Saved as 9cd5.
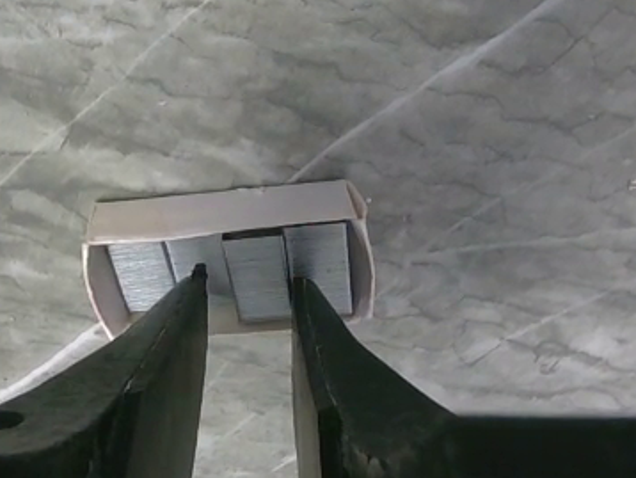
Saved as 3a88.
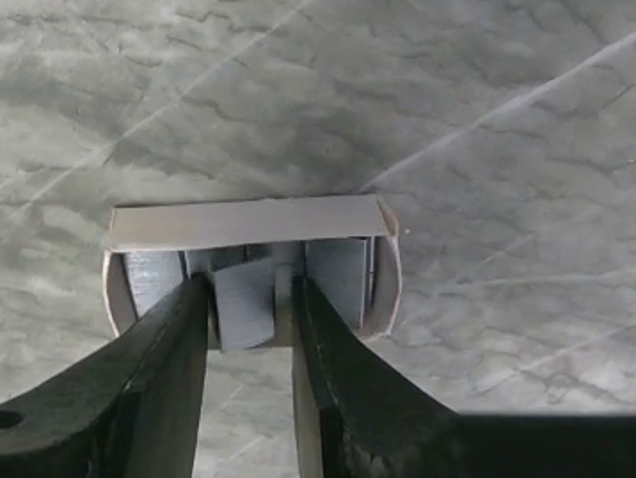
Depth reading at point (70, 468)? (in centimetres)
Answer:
About 5.7 cm
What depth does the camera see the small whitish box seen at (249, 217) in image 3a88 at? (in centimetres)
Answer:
About 14.0 cm
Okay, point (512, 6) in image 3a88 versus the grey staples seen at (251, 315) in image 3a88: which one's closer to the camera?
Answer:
Point (512, 6) in image 3a88
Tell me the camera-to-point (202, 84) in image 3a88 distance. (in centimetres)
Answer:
About 12.5 cm
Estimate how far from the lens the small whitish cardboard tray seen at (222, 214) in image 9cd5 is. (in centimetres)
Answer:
About 14.2 cm
